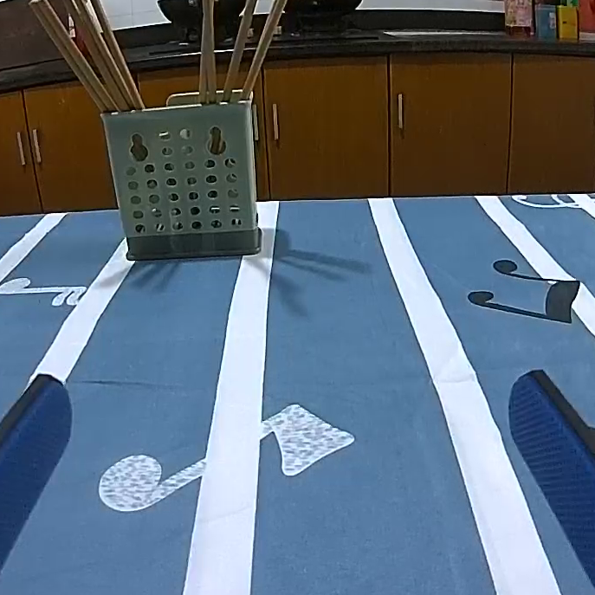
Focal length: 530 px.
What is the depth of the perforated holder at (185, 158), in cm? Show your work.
True size ≈ 13.1 cm
Edges: (114, 180), (254, 171)
Apparent size = √((254 - 114)² + (180 - 171)²) = 140 px
Distance = focal length · true size / apparent size = 530 · 13.1 / 140 = 49.6 cm
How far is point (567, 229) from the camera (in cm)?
52.7
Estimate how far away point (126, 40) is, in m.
1.989
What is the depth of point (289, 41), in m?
1.593
